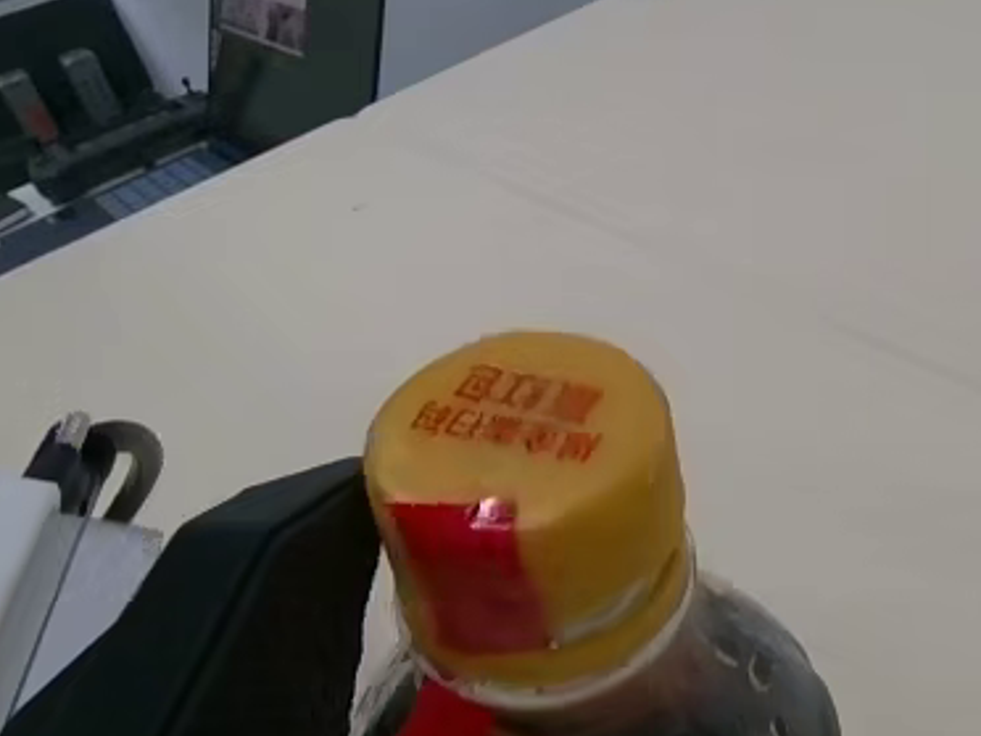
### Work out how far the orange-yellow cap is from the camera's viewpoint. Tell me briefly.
I'd say 3.6 inches.

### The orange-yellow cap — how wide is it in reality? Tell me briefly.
Roughly 1.1 inches.

